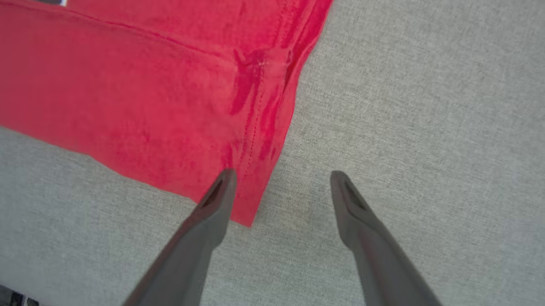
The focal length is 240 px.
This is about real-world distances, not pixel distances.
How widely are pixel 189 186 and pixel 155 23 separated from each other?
9.9cm

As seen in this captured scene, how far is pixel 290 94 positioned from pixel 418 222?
0.113 meters

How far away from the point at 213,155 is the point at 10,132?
13.9cm

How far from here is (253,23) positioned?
138 millimetres

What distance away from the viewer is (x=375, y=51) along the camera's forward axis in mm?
141

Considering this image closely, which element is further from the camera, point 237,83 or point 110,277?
point 110,277

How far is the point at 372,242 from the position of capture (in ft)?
0.231

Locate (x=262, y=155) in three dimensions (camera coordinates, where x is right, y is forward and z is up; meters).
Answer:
(-0.006, 0.142, -0.002)

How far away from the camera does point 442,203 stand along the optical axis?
0.146 meters

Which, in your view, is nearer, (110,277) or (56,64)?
(56,64)

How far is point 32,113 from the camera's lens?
0.145 meters

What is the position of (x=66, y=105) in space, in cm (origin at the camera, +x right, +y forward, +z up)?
(-12.8, 14.3, 2.9)

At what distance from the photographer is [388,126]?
0.469ft

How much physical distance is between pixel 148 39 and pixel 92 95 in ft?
0.158

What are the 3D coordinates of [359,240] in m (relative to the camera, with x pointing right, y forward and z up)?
(0.027, 0.074, -0.028)

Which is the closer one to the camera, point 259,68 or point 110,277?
point 259,68

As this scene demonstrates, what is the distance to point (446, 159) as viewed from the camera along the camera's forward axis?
0.144m

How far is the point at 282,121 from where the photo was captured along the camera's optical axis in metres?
0.140

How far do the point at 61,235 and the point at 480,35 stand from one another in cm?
30.5

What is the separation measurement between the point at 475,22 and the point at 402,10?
0.049 metres

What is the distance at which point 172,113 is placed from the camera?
0.466ft
